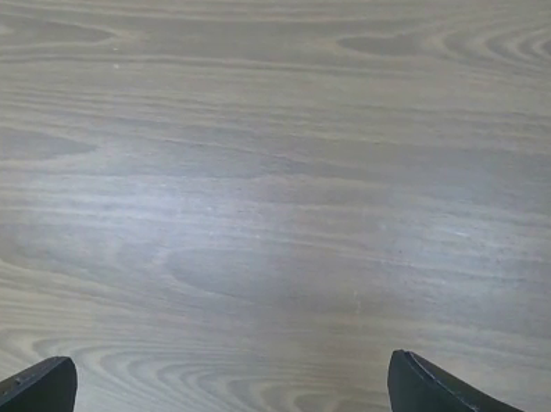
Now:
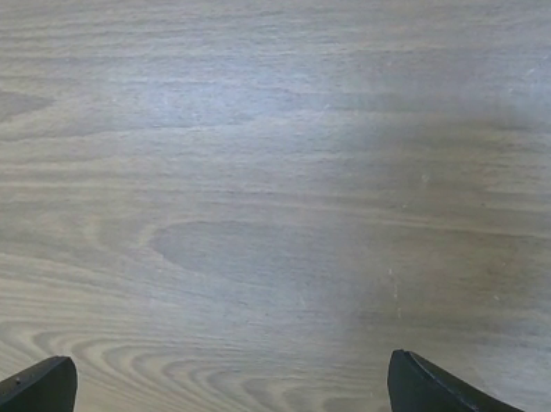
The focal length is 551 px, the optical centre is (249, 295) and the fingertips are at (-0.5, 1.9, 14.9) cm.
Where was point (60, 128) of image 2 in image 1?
[99, 168]
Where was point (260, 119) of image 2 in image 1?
[266, 177]
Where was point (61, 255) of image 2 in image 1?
[78, 271]
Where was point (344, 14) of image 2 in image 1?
[334, 114]
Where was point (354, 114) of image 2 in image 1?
[336, 180]
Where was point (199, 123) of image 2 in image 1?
[219, 176]
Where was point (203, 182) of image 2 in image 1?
[216, 219]
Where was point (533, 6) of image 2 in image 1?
[455, 125]
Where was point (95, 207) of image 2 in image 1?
[118, 232]
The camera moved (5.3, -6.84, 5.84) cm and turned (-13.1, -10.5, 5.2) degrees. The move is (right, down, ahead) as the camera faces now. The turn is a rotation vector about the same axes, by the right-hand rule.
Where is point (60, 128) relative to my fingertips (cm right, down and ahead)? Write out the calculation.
Same point in image 1: (99, 168)
Lens distortion: small
With the camera's turn undone = (99, 168) rotated by (13.1, 10.5, -5.2) degrees = (179, 43)
Shift in x = 179 - 60 = 119 px
Pixels from centre = 179 - 249 = -70 px
Depth = (focal length * move right - pixels from centre * move ahead) / shift = (551 * 5.3 - (-70) * 5.84) / 119 = (2920.3 - (-408.8)) / 119 = 3329.1 / 119 = 28.0 cm
Right of the camera = (x - centre x) * depth / focal length = (60 - 249) * 28.0 / 551 = -9.6 cm
Down from the camera = (y - centre y) * depth / focal length = (128 - 295) * 28.0 / 551 = -8.5 cm
From the fingertips = (right, down, depth) - fingertips = (-9.6, -8.5, 28.0) - (-0.5, 1.9, 14.9) = (-9.1, -10.4, 13.1) cm
Between the fingers? no
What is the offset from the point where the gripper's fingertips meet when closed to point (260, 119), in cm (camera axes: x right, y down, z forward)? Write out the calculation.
Same point in image 1: (266, 177)
Lens distortion: small
With the camera's turn undone = (266, 177) rotated by (13.1, 10.5, -5.2) degrees = (357, 25)
Shift in x = 357 - 260 = 97 px
Pixels from centre = 357 - 249 = 108 px
Depth = (focal length * move right - pixels from centre * move ahead) / shift = (551 * 5.3 - 108 * 5.84) / 97 = (2920.3 - 630.72) / 97 = 2289.58 / 97 = 23.6 cm
Right of the camera = (x - centre x) * depth / focal length = (260 - 249) * 23.6 / 551 = 0.5 cm
Down from the camera = (y - centre y) * depth / focal length = (119 - 295) * 23.6 / 551 = -7.5 cm
From the fingertips = (right, down, depth) - fingertips = (0.5, -7.5, 23.6) - (-0.5, 1.9, 14.9) = (1.0, -9.4, 8.7) cm
Between the fingers? no
